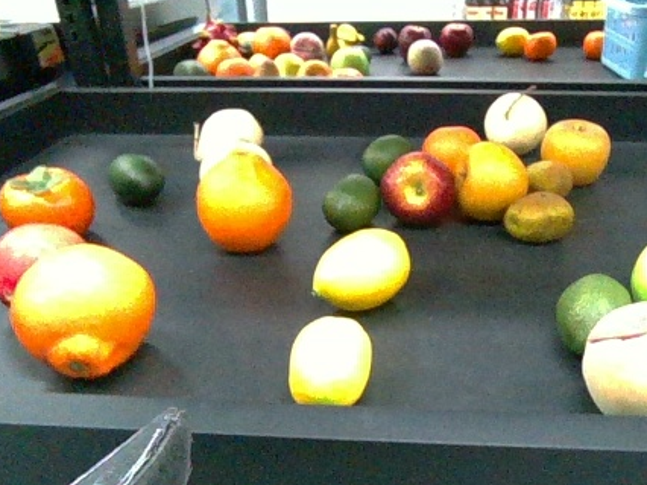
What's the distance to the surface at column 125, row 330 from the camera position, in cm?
approx. 44 centimeters

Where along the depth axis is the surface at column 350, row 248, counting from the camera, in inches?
approx. 21 inches

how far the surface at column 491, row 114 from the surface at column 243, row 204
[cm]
approx. 43 centimeters

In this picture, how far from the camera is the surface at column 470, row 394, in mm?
approx. 419 millimeters

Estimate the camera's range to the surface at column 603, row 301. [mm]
approx. 433 millimeters

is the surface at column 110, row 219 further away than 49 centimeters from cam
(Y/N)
Y

